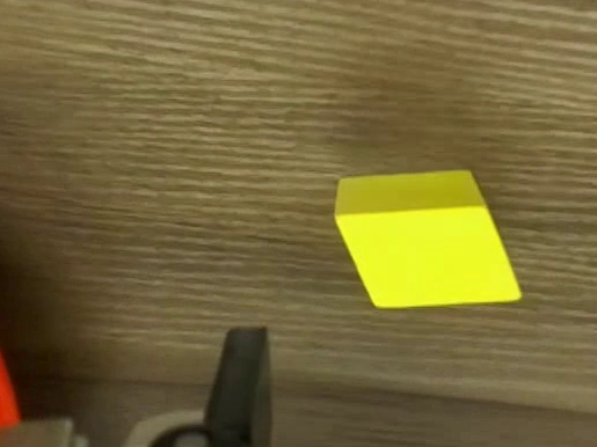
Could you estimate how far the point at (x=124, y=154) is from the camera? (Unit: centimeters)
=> 27.3 centimeters
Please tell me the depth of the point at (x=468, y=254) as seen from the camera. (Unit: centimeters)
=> 22.9 centimeters
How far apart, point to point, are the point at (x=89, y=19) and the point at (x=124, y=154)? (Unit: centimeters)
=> 4.1 centimeters
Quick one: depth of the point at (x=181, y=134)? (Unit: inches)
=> 10.6 inches
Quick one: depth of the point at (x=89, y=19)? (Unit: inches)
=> 10.3 inches
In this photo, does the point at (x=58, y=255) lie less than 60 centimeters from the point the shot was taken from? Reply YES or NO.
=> YES
